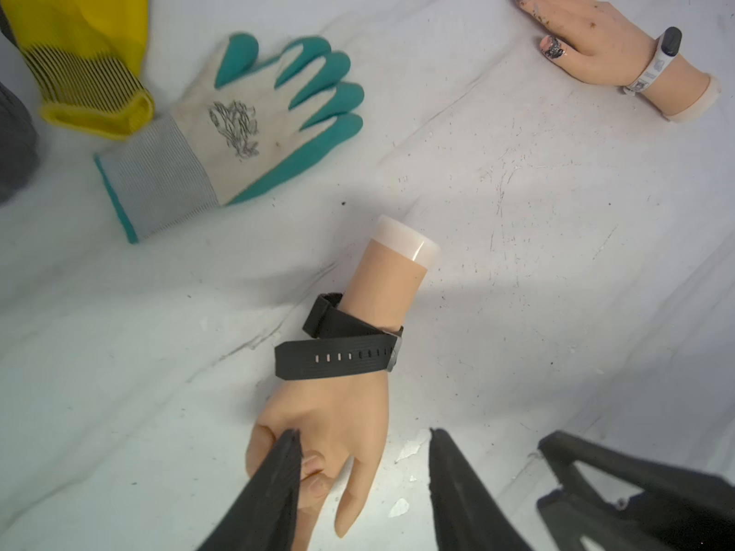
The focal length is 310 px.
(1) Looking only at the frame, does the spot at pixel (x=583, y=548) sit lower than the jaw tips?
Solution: Yes
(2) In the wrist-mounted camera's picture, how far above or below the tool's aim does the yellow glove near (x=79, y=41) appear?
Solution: Up 12.9 centimeters
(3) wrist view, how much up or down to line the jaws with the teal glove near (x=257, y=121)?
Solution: Up 7.6 centimeters
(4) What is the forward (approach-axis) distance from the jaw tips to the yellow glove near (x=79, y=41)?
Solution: 22.2 centimeters
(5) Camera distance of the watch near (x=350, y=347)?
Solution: 19.1 centimeters
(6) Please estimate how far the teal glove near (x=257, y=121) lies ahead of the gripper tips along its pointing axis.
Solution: 21.9 centimeters
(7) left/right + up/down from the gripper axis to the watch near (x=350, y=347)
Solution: Left 1.2 centimeters and down 3.7 centimeters
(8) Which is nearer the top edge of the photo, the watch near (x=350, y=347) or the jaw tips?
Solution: The watch near (x=350, y=347)
